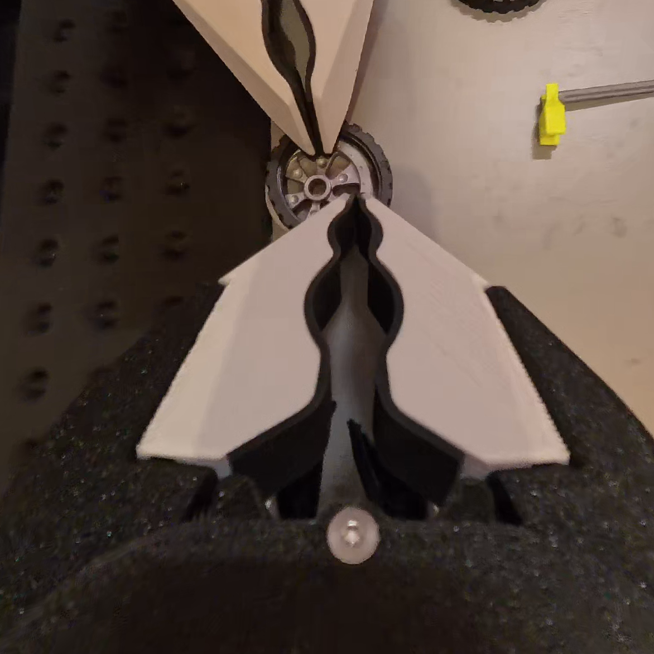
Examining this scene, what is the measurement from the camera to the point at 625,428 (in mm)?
69

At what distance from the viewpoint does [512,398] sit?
74 mm

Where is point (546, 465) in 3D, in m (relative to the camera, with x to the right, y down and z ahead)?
(0.031, 0.018, 0.066)

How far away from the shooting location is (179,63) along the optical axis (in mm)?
150

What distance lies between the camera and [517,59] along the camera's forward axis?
14.3 centimetres

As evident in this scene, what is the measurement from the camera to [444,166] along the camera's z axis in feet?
0.49

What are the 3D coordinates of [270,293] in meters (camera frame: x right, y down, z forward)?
(-0.011, -0.008, 0.094)

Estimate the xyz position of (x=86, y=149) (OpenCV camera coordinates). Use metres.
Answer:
(-0.085, -0.064, 0.156)

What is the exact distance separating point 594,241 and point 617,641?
4.85 inches

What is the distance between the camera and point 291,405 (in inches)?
2.92

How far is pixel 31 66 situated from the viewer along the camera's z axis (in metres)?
0.16

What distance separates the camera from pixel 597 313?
13.9 cm

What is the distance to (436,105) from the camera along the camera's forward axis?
0.15 m
